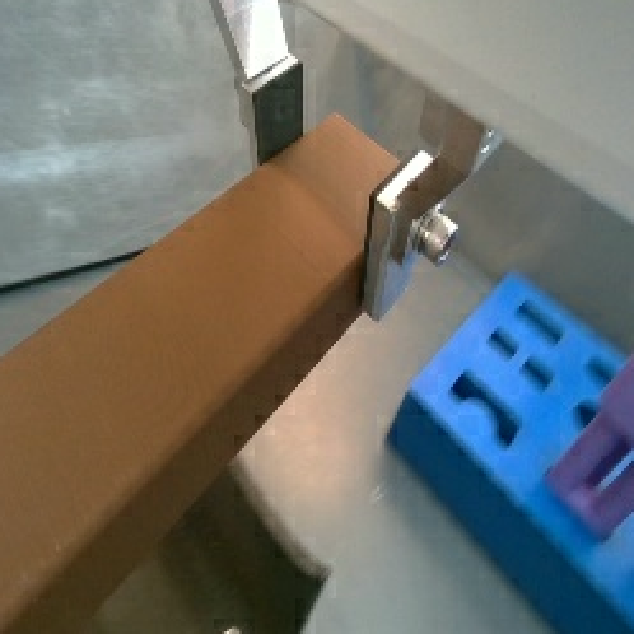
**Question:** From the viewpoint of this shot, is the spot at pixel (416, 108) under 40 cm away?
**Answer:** No.

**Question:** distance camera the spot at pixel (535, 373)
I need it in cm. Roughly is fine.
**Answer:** 36 cm.

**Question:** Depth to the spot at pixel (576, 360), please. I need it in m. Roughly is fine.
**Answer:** 0.38 m.

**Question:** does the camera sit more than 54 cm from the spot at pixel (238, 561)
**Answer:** No.

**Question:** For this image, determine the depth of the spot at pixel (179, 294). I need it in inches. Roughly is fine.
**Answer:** 4 in.

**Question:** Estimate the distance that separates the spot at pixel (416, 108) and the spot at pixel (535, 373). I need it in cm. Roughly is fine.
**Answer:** 33 cm.

